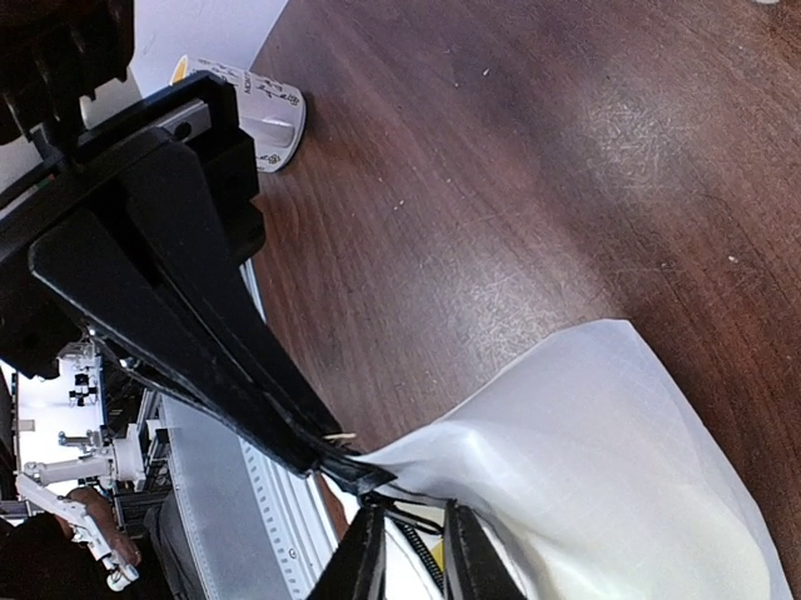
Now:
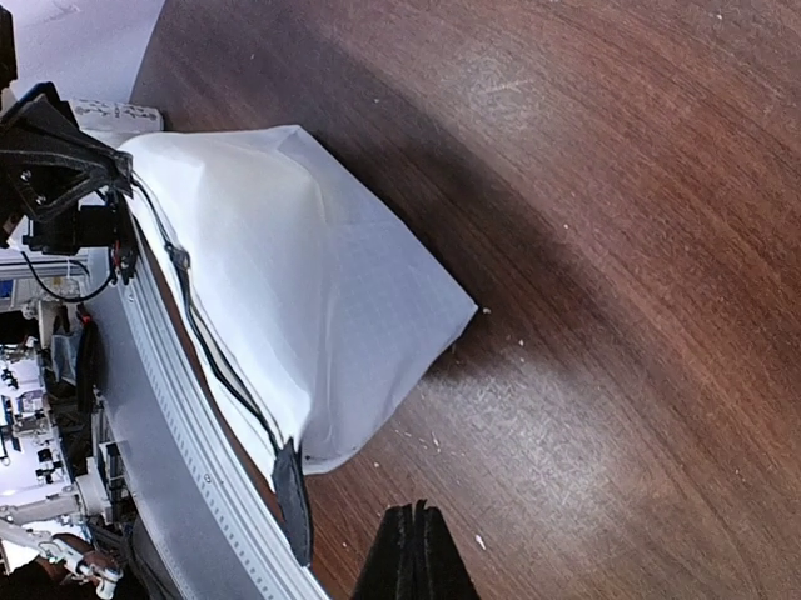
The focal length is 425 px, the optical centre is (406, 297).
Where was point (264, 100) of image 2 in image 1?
[507, 149]
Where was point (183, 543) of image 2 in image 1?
[229, 568]
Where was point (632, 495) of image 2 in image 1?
out of view
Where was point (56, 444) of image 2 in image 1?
[96, 372]
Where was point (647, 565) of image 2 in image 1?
out of view
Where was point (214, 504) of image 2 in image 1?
[291, 573]
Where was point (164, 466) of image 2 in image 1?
[228, 496]
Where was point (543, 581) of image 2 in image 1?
out of view
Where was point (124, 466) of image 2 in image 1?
[171, 454]
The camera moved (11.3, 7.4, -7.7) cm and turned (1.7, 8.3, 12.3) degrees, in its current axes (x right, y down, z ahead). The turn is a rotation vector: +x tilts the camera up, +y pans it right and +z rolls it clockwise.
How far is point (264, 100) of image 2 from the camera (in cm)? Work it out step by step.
Match in image 1: (507, 149)
Lens distortion: too large to triangulate
Depth ≈ 28.6 cm
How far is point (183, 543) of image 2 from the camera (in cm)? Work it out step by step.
Match in image 1: (229, 568)
Lens distortion: too large to triangulate
Depth ≈ 50.6 cm
